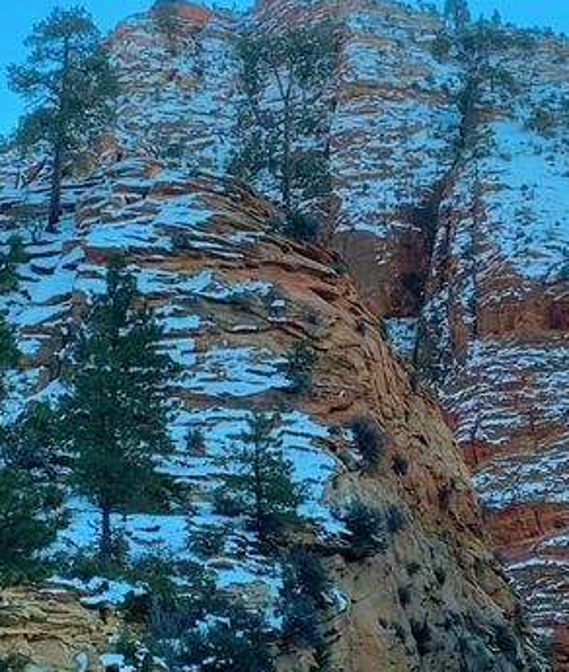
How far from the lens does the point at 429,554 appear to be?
158 feet

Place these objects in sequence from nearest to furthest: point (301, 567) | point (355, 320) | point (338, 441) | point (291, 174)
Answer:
point (301, 567) < point (338, 441) < point (355, 320) < point (291, 174)

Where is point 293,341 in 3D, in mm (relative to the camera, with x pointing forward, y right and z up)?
(49891, 347, -229)

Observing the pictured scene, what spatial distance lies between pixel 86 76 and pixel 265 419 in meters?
30.6

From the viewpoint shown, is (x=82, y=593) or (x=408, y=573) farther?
(x=408, y=573)

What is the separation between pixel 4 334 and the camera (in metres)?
17.9

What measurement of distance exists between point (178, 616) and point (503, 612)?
2559cm

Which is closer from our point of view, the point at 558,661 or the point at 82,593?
the point at 82,593

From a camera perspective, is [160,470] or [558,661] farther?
[558,661]

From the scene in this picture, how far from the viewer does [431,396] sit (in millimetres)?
61848

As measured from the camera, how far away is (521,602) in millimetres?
60503

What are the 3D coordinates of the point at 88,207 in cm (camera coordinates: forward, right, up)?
(5829, -881, 579)

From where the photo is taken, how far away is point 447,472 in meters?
55.9

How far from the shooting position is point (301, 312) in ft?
167

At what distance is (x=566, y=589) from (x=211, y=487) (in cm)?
3204

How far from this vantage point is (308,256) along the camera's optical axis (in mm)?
56419

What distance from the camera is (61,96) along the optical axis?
62.2m

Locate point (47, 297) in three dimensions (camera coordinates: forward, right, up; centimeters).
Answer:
(5478, -999, 165)

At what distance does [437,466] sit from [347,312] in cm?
760

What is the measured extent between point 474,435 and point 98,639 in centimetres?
4720

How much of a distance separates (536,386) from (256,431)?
129 feet

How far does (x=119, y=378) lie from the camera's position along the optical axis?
1405 inches

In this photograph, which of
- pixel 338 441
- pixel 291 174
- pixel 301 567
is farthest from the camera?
pixel 291 174
